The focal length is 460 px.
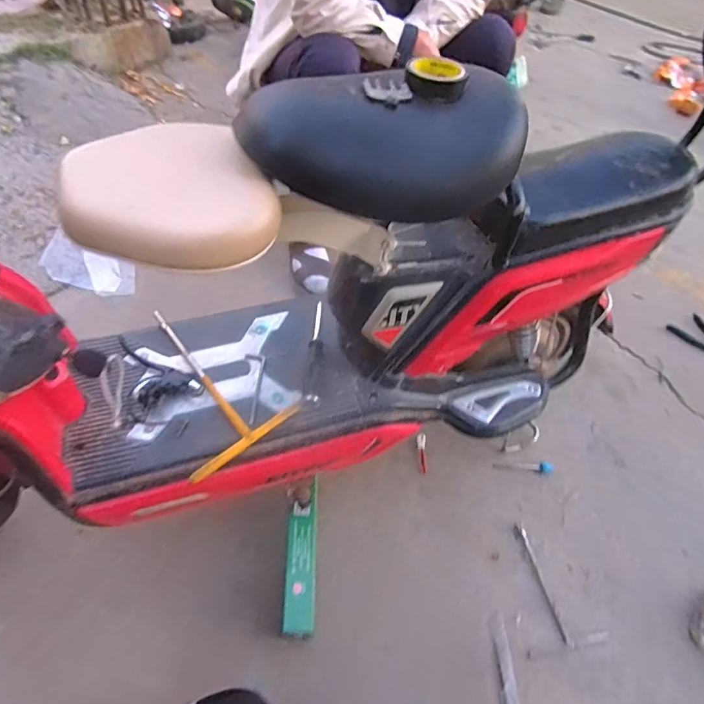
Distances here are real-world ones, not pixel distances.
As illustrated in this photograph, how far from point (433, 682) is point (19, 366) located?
29.55 inches

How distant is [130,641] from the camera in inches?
30.19

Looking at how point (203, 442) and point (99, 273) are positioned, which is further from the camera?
point (99, 273)

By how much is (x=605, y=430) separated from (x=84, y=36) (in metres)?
2.303

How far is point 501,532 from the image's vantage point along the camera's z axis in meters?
0.926

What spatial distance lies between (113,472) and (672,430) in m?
1.166

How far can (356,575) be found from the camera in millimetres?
859

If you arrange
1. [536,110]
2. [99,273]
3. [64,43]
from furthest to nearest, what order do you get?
[536,110] > [64,43] > [99,273]

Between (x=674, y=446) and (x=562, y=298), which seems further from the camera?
(x=674, y=446)

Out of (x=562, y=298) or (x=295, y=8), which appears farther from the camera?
(x=295, y=8)

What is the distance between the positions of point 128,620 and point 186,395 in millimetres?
434

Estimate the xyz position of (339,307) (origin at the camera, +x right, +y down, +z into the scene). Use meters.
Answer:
(-0.019, -0.065, 0.677)

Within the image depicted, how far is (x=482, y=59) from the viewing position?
43.16 inches

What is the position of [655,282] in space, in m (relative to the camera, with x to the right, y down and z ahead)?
(0.892, -0.203, 1.378)

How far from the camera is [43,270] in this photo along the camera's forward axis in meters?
1.191

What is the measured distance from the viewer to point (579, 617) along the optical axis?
83.6 cm

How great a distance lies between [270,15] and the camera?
3.682 feet

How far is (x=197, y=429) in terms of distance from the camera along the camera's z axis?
2.103 ft

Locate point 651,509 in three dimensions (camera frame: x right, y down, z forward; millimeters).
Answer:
(615, 324, 973)

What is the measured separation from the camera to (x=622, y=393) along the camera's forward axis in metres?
1.137

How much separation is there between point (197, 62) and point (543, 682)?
2408 millimetres

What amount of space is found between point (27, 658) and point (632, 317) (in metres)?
1.538

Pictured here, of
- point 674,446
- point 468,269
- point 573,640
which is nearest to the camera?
point 468,269
